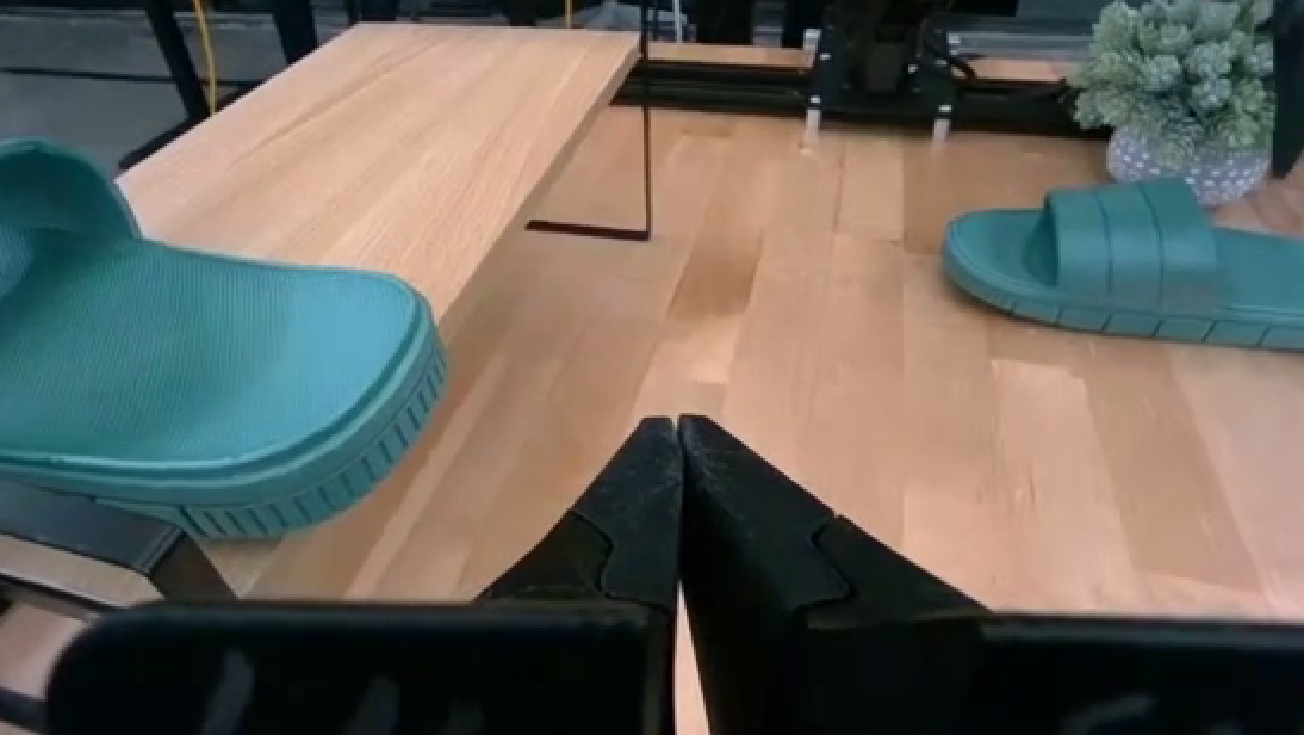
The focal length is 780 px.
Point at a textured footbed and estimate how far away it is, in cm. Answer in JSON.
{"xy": [1283, 275], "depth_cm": 43.3}
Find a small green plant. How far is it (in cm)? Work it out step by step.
Location: (1171, 82)
Opposite edges: (1170, 1), (1174, 161)
Apparent size = √((1174 − 1170)² + (161 − 1)²) = 160 px
True size ≈ 10.4 cm
Depth = focal length × true size ÷ apparent size = 780 × 10.4 ÷ 160 = 50.7 cm
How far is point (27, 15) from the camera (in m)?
3.886
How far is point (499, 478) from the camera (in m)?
0.386
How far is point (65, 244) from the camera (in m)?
0.259
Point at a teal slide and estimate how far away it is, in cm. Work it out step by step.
Location: (1114, 263)
Opposite edges: (1143, 335), (1158, 183)
Apparent size = √((1158 − 1143)² + (335 − 183)²) = 153 px
True size ≈ 9.1 cm
Depth = focal length × true size ÷ apparent size = 780 × 9.1 ÷ 153 = 46.4 cm
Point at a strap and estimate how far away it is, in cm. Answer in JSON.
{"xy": [22, 182], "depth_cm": 25.0}
